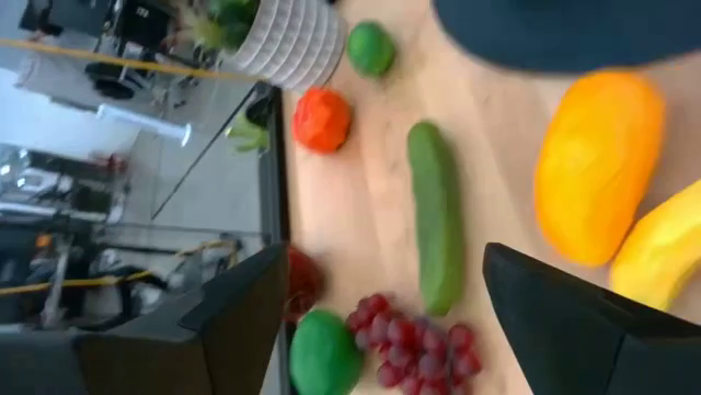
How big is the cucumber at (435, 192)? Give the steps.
Physical size: about 15.6 cm
Endpoints: (429, 123), (446, 312)
Size in pixels = sqrt((446 - 429)^2 + (312 - 123)^2) = 190 px
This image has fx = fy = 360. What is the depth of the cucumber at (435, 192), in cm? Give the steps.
Depth = focal length * physical size / size in pixels = 360 * 15.6 / 190 = 29.6 cm
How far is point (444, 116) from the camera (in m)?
0.333
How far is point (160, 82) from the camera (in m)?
4.913
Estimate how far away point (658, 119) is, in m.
0.184
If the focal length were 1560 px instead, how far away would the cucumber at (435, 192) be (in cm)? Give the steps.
Depth = focal length * physical size / size in pixels = 1560 * 15.6 / 190 = 128.1 cm
